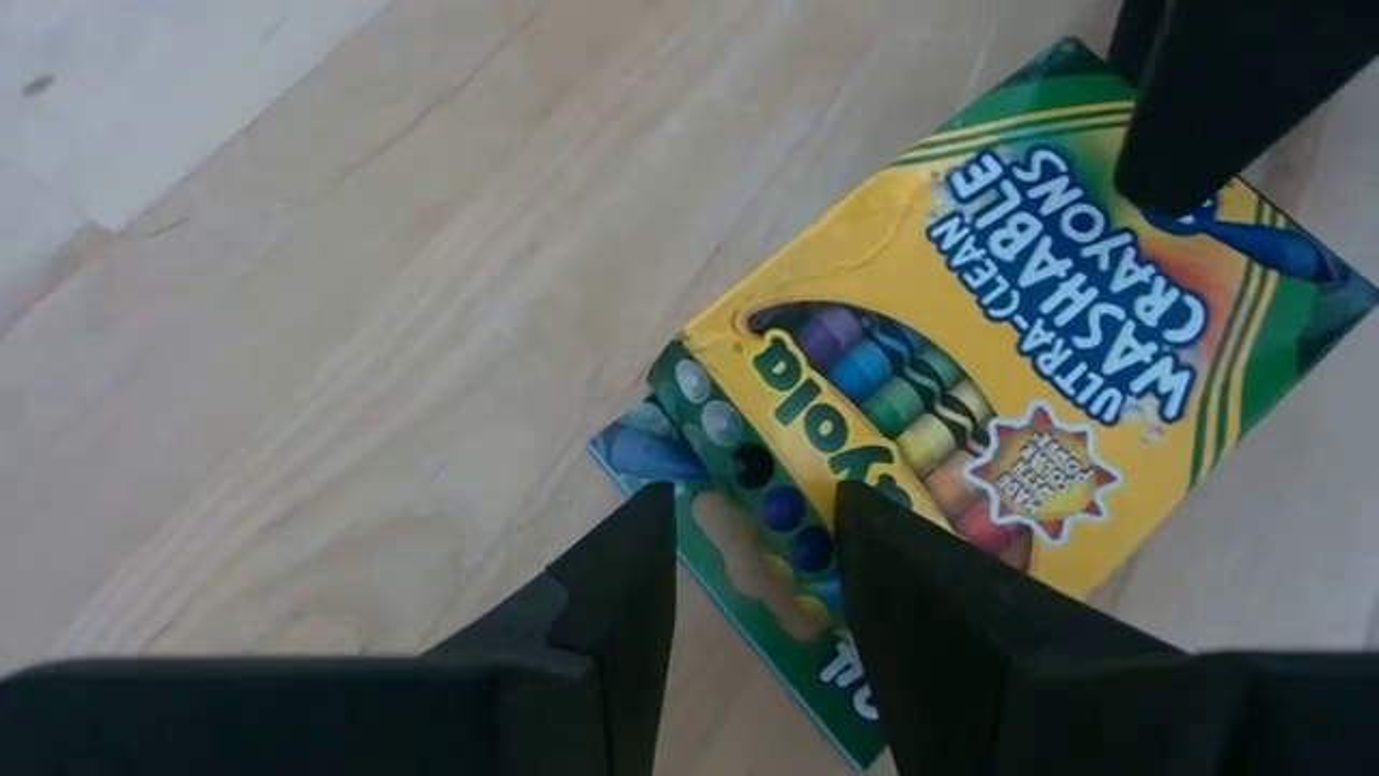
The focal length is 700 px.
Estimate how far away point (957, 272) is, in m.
0.12
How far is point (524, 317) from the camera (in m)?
0.14
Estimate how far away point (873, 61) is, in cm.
16.0
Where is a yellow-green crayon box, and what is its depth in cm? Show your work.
Position in the image: (1013, 345)
Opposite edges: (872, 178), (1154, 529)
Apparent span = sqrt((1154 - 872)^2 + (529 - 178)^2) = 450 px
Real span: about 7.6 cm
Depth = focal length * real span / apparent span = 700 * 7.6 / 450 = 11.8 cm
